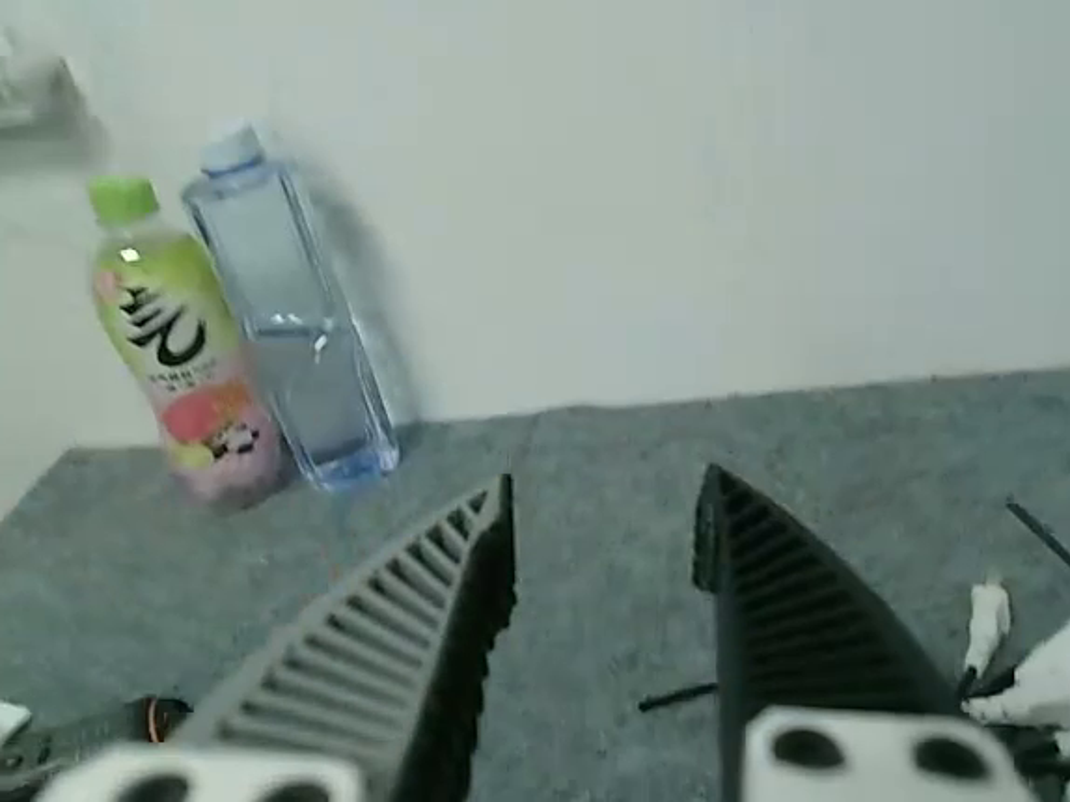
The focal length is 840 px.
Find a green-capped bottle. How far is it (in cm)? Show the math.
Location: (178, 345)
Opposite edges: (109, 178), (244, 501)
Apparent span = sqrt((244 - 109)^2 + (501 - 178)^2) = 350 px
Physical span: about 20.7 cm
Distance = focal length * physical span / apparent span = 840 * 20.7 / 350 = 49.7 cm
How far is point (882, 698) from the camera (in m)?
0.08
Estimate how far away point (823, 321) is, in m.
0.54
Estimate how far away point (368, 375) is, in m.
0.53
